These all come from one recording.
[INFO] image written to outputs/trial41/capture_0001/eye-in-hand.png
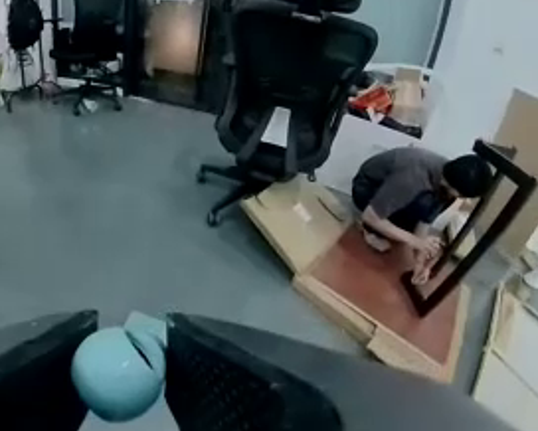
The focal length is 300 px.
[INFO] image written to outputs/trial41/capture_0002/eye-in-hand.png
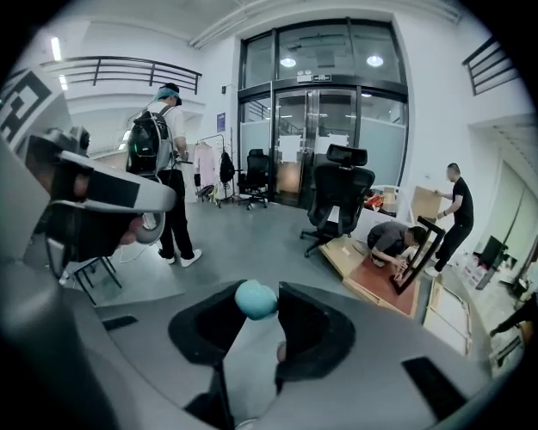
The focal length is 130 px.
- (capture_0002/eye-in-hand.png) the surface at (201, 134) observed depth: 2.86 m.
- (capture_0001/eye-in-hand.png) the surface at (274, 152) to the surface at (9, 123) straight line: 2.00 m.
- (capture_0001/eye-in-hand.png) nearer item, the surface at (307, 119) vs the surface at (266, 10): The surface at (266, 10).
